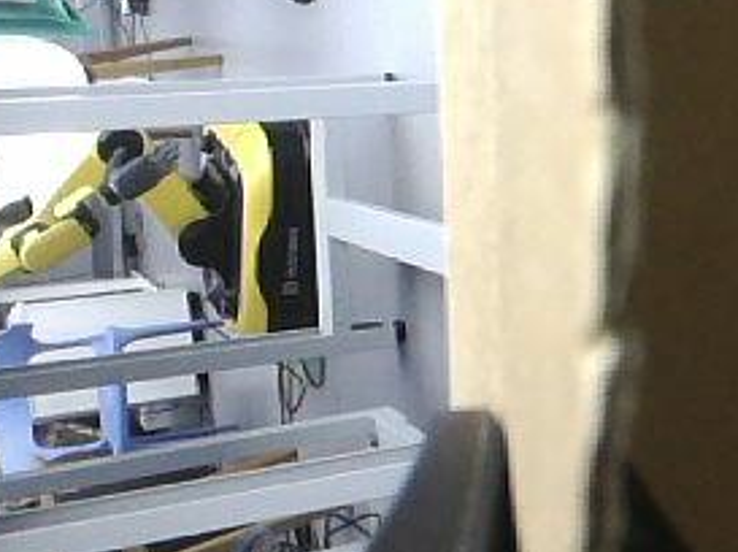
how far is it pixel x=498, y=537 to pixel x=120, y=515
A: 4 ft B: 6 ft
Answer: B: 6 ft
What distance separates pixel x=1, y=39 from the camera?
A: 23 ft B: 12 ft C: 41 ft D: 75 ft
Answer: B: 12 ft
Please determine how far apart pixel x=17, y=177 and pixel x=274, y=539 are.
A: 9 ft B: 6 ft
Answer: B: 6 ft
